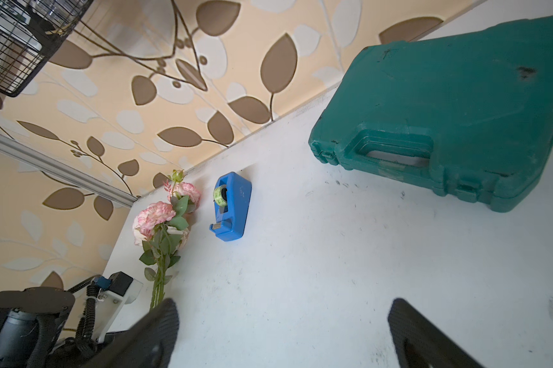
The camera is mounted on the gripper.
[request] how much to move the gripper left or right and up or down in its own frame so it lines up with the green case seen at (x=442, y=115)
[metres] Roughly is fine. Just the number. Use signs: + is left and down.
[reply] [-0.17, -0.05]
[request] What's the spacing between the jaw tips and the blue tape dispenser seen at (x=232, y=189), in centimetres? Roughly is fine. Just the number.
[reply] 33
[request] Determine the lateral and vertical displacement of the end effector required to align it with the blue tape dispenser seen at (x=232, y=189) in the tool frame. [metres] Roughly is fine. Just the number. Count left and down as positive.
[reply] [0.10, 0.09]
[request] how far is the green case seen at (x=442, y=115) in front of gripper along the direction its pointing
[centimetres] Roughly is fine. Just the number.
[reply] 17
